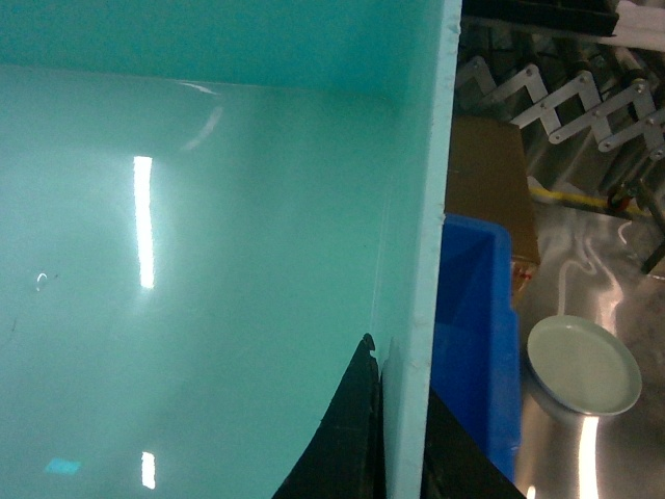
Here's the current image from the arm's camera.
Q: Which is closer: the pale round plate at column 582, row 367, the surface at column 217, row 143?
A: The surface at column 217, row 143
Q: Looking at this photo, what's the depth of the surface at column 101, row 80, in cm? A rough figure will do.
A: 20 cm
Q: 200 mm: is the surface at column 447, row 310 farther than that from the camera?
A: Yes
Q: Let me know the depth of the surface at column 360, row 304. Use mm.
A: 165 mm
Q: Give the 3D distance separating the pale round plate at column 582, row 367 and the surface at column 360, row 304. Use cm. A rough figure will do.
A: 74 cm
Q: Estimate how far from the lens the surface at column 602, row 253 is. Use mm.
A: 962 mm
